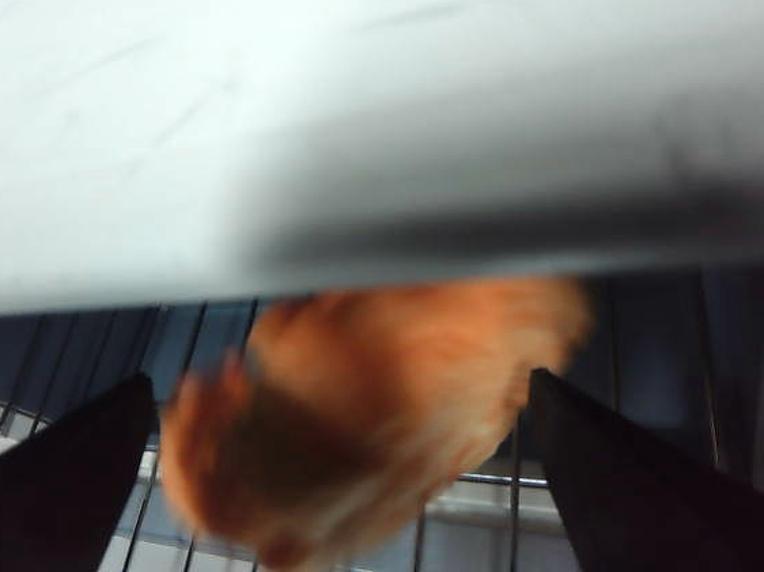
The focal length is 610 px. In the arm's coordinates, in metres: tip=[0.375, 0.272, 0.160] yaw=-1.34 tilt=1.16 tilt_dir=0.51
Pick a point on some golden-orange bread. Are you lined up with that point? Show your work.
Golden-orange bread: pixel (381, 391)
Spot straight below the gripper: (344, 391)
Offset right in the image ~ 0.007 m
Offset up in the image ~ -0.001 m
Image right, in the arm's axes = (cos(yaw), sin(yaw)) = (cos(-1.34), sin(-1.34)) = (0.229, -0.973)
Image up, in the arm's axes = (-sin(yaw), cos(yaw)) = (0.973, 0.229)
Move = offset right * image right + offset up * image up = 0.007 * (0.229, -0.973) + (-0.001) * (0.973, 0.229) = (0.001, -0.007) m
Goal = tip + move = (0.375, 0.272) + (0.001, -0.007) = (0.376, 0.265) m
Distance to move = sqrt(0.001**2 + (-0.007)**2) = 0.007 m
Lined up (within 0.02 m)? 0.007 < 0.02, so yes
